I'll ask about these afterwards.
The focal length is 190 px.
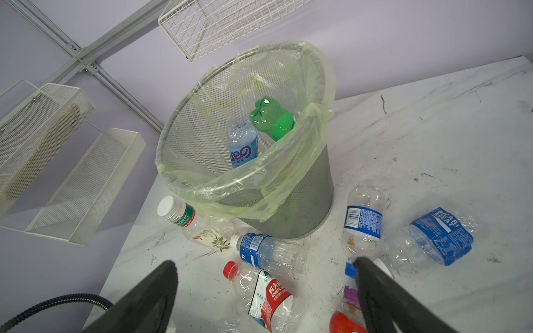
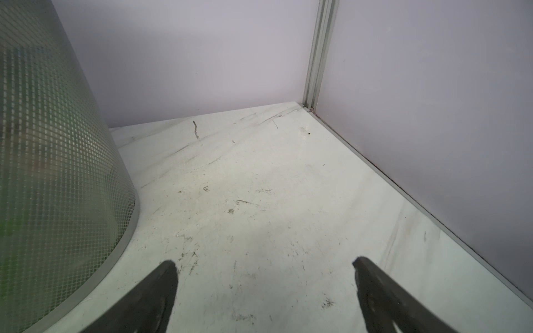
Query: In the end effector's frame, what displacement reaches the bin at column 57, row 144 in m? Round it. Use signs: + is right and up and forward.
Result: (-0.15, 0.03, 0.07)
